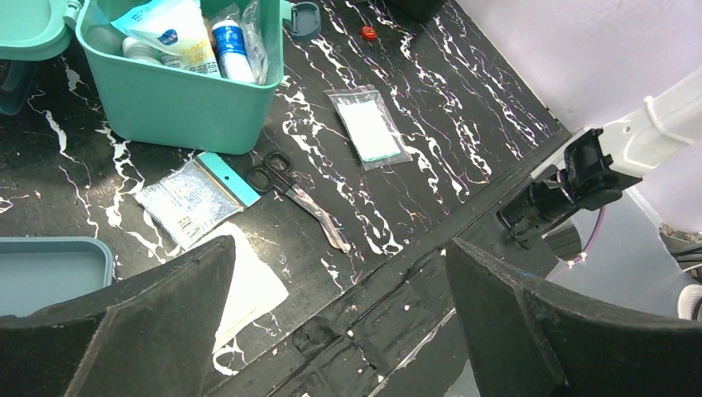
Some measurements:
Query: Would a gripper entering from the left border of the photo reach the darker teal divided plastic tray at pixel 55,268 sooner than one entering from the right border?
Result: Yes
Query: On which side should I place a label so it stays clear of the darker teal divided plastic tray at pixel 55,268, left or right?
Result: Right
